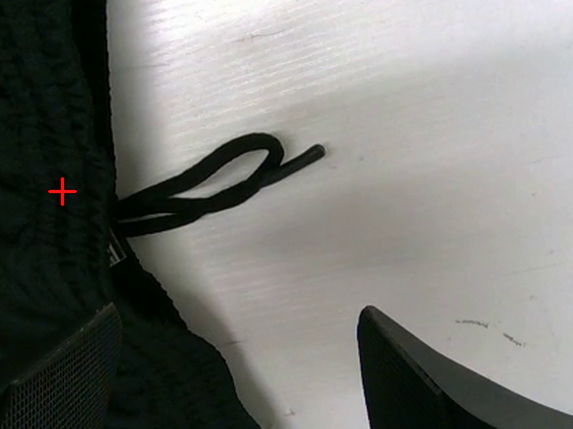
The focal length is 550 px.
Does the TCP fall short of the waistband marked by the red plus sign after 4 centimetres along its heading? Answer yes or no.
yes
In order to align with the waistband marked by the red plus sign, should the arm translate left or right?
left
